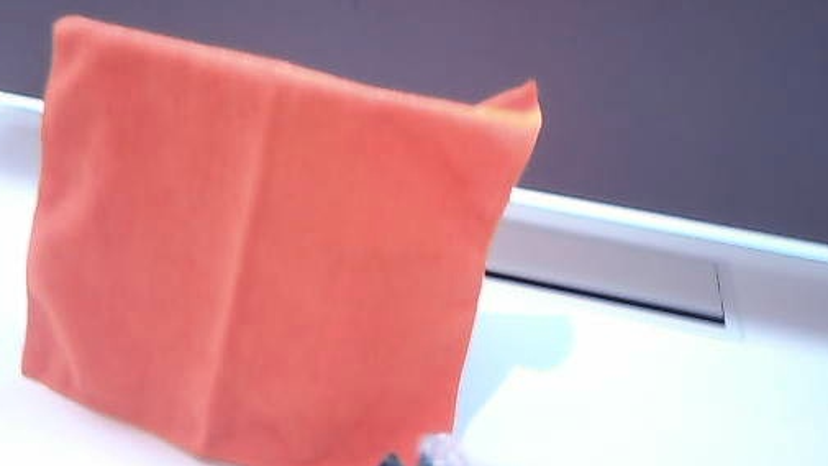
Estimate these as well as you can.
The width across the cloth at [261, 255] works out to 28 centimeters.
